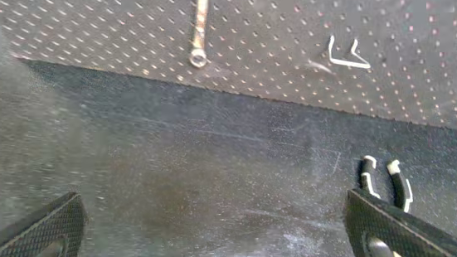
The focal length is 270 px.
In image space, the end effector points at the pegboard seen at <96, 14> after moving up.
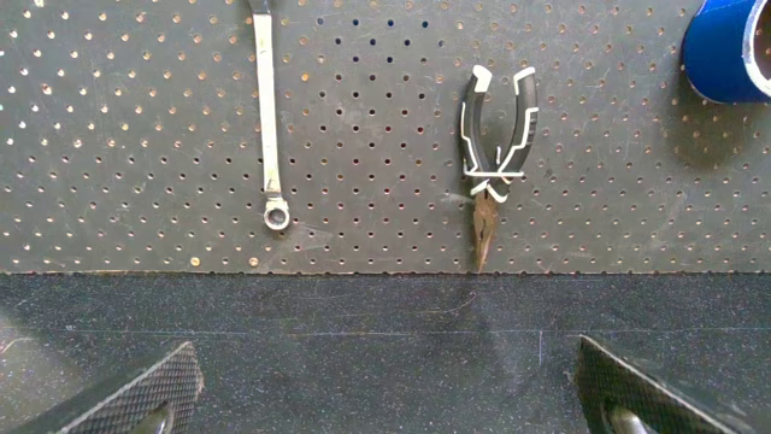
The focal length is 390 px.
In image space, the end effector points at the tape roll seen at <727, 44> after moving up.
